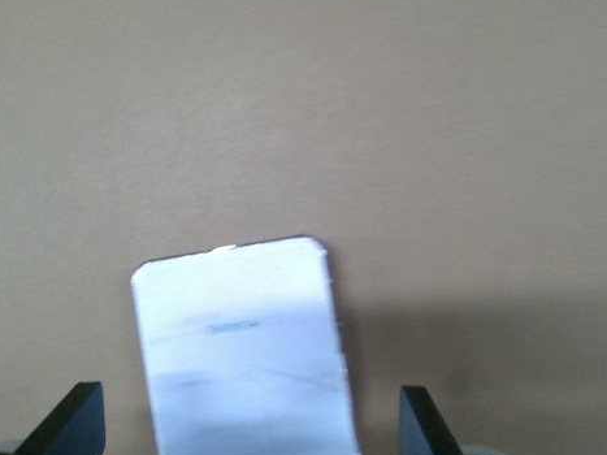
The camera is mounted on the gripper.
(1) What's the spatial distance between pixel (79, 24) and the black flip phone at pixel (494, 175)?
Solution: not found
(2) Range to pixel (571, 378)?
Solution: roughly 7.7 inches
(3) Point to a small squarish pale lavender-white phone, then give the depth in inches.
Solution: (241, 350), 7.5 inches
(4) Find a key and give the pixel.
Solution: key not visible
